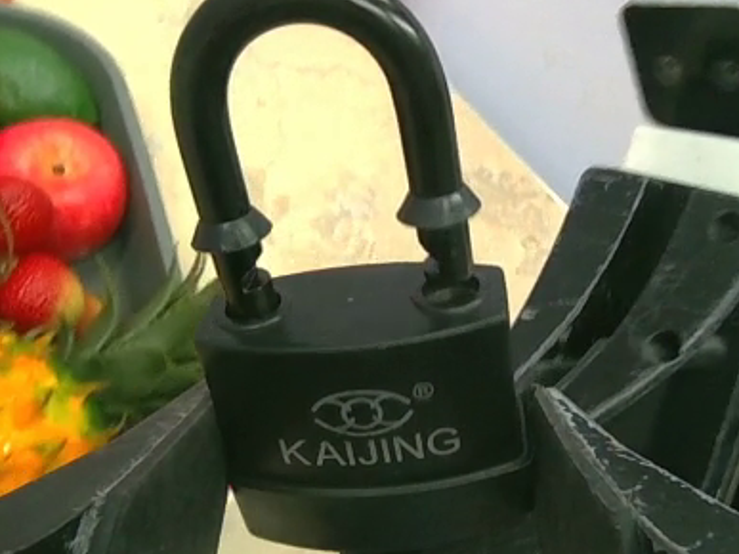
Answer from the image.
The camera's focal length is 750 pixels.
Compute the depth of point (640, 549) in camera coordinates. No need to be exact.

0.07 m

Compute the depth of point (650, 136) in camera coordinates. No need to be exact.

0.21 m

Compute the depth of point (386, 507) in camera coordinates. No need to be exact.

0.13 m

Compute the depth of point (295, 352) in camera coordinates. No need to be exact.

0.12 m

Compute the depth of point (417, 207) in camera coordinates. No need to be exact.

0.11 m

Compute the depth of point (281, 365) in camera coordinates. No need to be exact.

0.12 m

